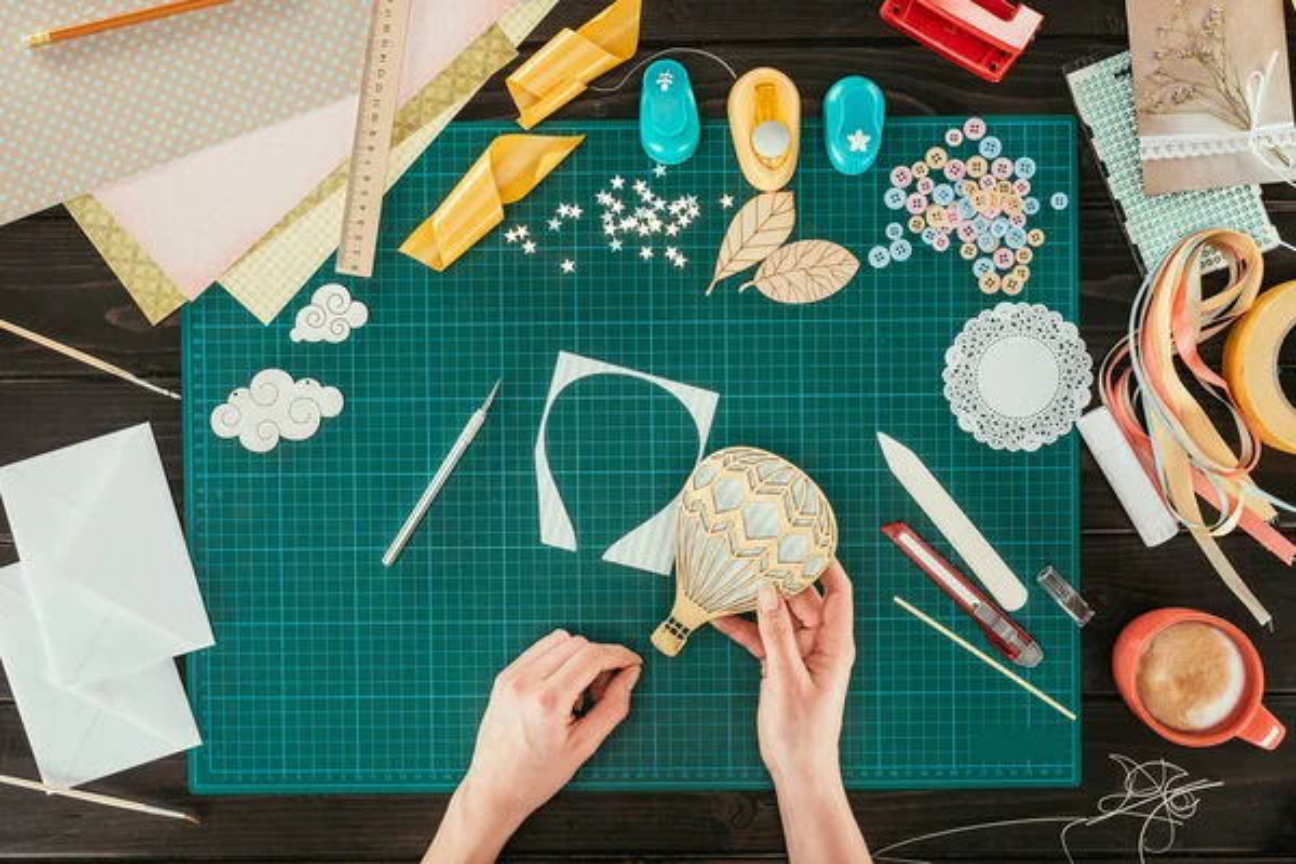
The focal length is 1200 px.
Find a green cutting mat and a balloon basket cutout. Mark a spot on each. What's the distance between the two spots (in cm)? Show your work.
Green cutting mat: at (612, 461), depth ≈ 81.3 cm
Balloon basket cutout: at (744, 538), depth ≈ 75.3 cm
Gap in the image plane ≈ 9.7 cm
Depth gap = 81.3 - 75.3 = 6.0 cm
Straight-line distance = sqrt(gap in the image plane^2 + depth gap^2) = sqrt(9.7^2 + 6.0^2) = 11.4 cm
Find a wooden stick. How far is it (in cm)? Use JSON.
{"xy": [986, 659], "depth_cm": 81.0}
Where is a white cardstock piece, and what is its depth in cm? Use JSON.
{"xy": [655, 528], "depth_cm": 81.1}
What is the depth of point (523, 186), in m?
0.800
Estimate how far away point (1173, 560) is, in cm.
80.9
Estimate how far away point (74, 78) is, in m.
0.798
